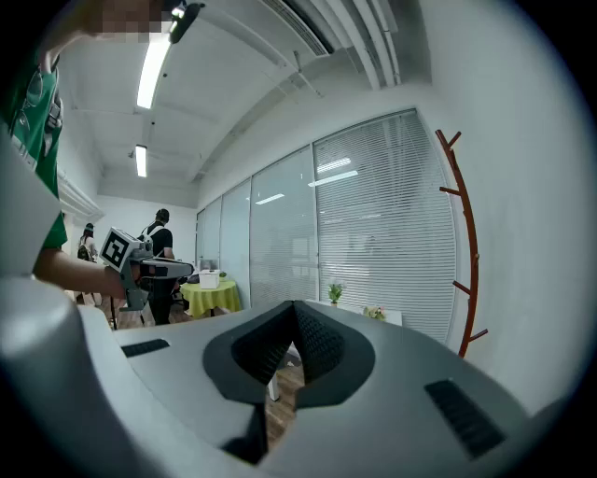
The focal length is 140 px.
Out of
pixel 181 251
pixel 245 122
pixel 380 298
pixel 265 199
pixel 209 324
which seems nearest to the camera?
pixel 209 324

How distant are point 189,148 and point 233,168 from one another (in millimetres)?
1349

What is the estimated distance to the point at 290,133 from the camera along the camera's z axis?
5.248 ft

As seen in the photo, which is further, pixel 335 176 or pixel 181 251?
pixel 181 251

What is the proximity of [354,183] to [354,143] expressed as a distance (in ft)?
1.35

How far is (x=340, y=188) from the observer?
3.967 feet

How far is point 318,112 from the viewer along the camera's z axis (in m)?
1.35

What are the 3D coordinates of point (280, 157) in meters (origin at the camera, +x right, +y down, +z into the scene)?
(-0.213, -0.995, 1.670)

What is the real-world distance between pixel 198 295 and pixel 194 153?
312.9 centimetres

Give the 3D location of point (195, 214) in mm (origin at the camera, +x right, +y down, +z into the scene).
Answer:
(-3261, -657, 3932)

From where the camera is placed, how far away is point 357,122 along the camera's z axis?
1.06 m

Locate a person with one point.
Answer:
[160,246]

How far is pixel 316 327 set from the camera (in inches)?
2.99

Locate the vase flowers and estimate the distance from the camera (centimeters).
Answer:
(335, 294), 85.2 centimeters

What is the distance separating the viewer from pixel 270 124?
1885 millimetres

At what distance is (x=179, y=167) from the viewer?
3006mm

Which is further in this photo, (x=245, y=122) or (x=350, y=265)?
(x=245, y=122)

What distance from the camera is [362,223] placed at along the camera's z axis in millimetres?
1075

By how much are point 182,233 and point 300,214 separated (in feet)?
13.60
